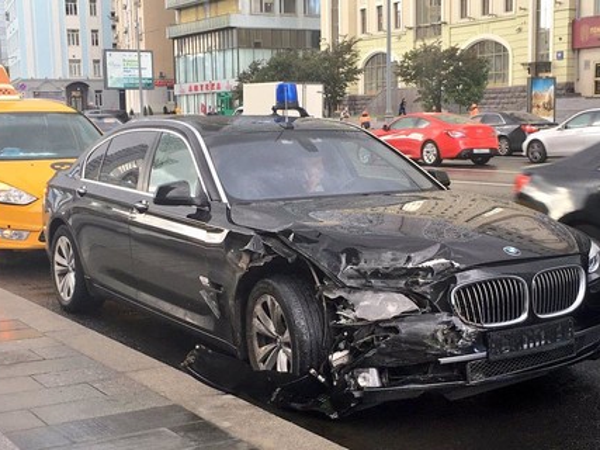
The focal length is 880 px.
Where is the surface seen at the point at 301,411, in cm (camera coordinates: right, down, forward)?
(1, 98, 460)

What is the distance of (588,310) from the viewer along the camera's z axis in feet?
15.3

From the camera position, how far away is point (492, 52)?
5710 cm

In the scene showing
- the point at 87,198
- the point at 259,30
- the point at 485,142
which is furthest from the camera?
the point at 259,30

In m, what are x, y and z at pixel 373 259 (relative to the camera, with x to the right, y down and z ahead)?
(0.36, 0.17, 4.30)

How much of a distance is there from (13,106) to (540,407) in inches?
309

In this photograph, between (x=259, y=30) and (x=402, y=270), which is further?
(x=259, y=30)

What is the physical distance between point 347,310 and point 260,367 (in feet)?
2.65

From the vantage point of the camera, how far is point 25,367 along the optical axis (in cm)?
523

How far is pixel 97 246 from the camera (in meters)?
6.57

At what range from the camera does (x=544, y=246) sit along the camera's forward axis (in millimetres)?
4588

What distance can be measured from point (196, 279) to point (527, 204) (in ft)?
10.8

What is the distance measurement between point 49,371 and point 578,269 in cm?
303

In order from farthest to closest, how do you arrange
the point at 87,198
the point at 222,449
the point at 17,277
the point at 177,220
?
1. the point at 17,277
2. the point at 87,198
3. the point at 177,220
4. the point at 222,449

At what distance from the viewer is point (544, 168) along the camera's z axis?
7.45m

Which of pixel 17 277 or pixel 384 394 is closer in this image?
pixel 384 394

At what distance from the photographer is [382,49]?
2544 inches

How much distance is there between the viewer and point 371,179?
588 centimetres

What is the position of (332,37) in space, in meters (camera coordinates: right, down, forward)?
(2.63, -15.29, 71.59)

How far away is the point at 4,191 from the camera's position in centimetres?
906

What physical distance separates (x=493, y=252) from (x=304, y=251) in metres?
0.95

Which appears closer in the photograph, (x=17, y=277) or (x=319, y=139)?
(x=319, y=139)

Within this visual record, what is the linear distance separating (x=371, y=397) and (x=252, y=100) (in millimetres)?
36918
